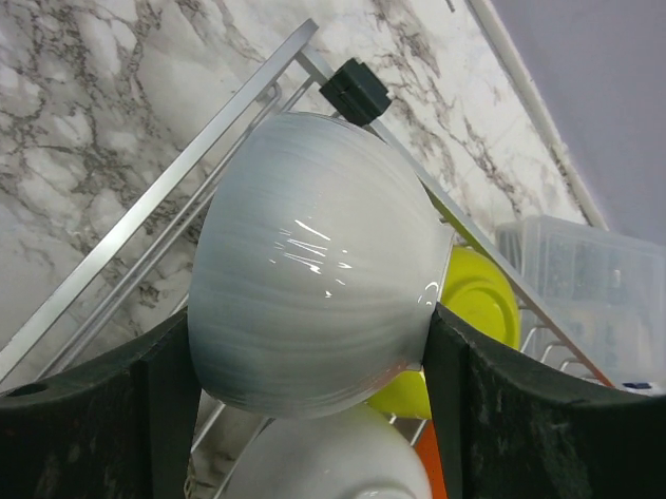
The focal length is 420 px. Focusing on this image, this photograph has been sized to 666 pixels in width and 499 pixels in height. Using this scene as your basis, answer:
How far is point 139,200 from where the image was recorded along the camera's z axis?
0.15 metres

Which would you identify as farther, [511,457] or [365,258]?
[365,258]

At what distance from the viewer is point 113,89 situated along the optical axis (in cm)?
23.2

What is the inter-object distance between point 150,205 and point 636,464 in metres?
0.15

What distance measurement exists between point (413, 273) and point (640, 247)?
1.257ft

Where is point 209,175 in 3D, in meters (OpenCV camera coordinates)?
(-0.076, -0.045, 0.254)

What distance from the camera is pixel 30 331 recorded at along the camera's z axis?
13.2 cm

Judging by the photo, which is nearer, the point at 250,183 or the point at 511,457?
the point at 511,457

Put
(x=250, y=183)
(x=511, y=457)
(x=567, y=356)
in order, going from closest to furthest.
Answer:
(x=511, y=457), (x=250, y=183), (x=567, y=356)

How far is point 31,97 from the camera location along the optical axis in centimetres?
21.5

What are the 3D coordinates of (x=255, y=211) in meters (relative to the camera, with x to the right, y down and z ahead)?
(-0.020, -0.010, 0.110)

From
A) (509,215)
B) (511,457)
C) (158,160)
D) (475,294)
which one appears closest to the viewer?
(511,457)

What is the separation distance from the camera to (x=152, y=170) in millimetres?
239

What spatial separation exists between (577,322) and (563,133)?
19.5 cm

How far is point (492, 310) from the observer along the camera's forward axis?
0.22m

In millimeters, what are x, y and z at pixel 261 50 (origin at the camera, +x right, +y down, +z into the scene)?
(-47, -132, 273)

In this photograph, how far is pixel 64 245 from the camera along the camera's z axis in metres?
0.22

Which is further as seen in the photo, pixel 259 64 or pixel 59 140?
pixel 259 64

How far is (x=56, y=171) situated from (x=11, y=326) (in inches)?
3.24

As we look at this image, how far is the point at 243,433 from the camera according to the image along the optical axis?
0.25 metres

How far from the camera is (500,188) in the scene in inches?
14.52

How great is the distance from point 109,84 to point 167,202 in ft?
0.23

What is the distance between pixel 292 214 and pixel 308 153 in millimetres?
21
